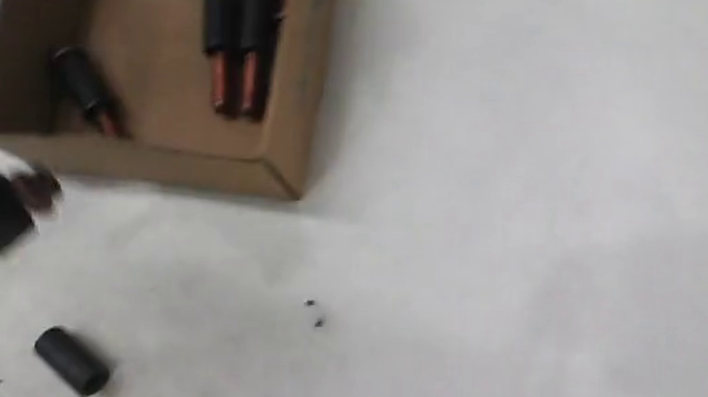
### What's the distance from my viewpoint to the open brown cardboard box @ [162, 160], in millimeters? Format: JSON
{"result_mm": 293}

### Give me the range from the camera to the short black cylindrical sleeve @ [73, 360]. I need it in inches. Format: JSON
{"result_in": 12.6}

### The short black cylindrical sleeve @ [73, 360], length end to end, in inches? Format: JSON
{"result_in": 1.6}

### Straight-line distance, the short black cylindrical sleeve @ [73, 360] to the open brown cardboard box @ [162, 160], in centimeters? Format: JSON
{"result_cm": 10.6}

